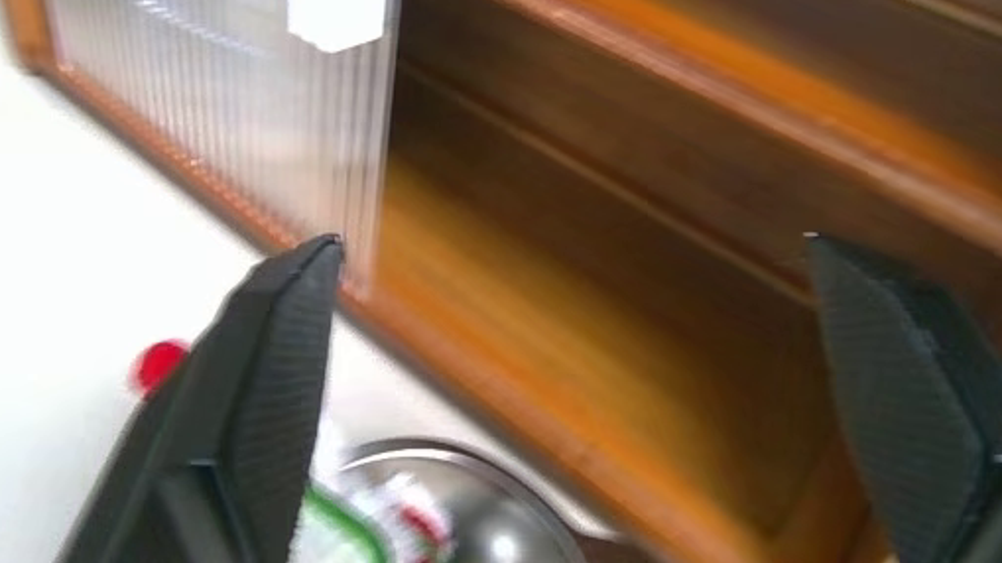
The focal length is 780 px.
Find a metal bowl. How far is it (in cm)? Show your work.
Position in the image: (506, 532)
Edges: (452, 545), (509, 474)
Size in the image = sqrt((509 - 452)**2 + (545 - 474)**2) = 91 px
Actual size ~ 3.2 cm
Distance from the camera = focal length * actual size / size in the image = 780 * 3.2 / 91 = 27.4 cm
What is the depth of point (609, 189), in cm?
41.4
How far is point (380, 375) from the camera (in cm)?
30.9
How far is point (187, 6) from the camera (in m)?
0.299
